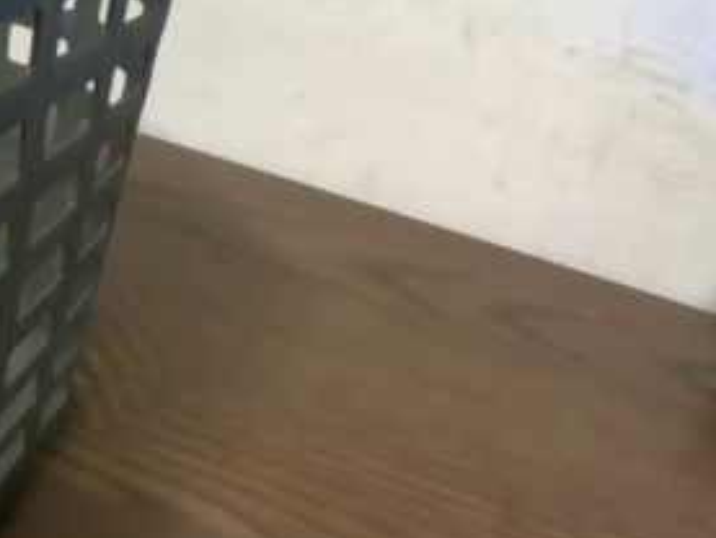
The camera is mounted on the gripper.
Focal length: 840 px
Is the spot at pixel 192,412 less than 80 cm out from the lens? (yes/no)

Yes

